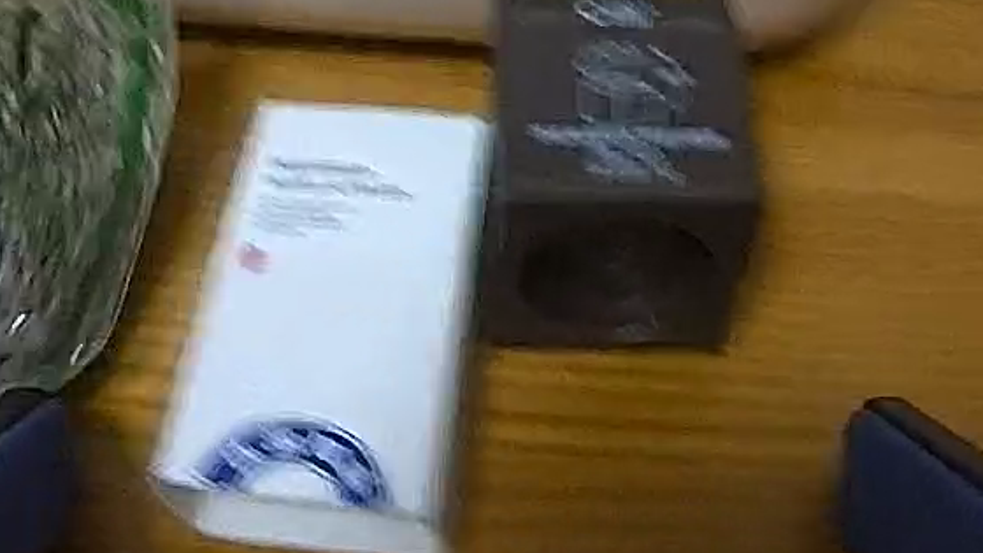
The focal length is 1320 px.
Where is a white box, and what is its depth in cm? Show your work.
Location: (322, 369)
Endpoints: (196, 315), (465, 342)
Span in the image = √((465 - 196)² + (342 - 315)²) = 270 px
Actual span ≈ 3.3 cm
Depth = focal length × actual span / span in the image = 1320 × 3.3 / 270 = 16.1 cm
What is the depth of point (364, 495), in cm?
14.0
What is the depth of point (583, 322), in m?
0.166
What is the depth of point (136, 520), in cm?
15.3
